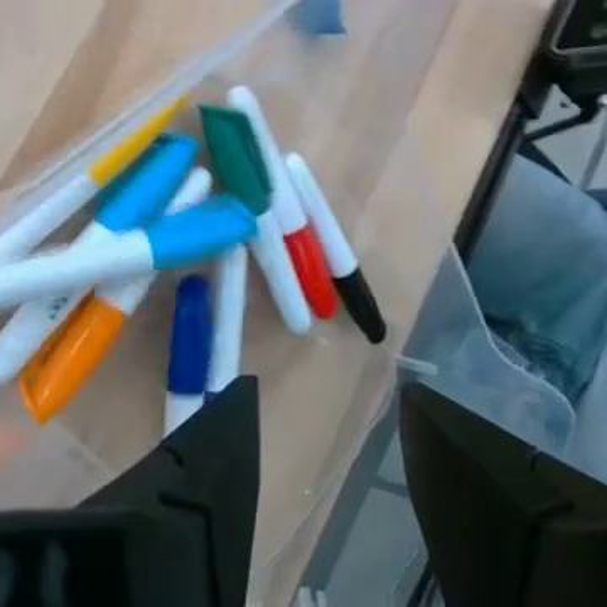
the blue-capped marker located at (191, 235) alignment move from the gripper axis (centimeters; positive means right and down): (-3.7, -2.2)
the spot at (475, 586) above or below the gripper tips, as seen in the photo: below
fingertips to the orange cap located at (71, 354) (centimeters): 7.8
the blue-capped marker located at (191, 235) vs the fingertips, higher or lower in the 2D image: higher
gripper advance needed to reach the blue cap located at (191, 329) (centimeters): 6.3
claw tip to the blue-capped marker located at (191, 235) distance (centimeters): 6.9
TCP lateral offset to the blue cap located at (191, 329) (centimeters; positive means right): -4.1
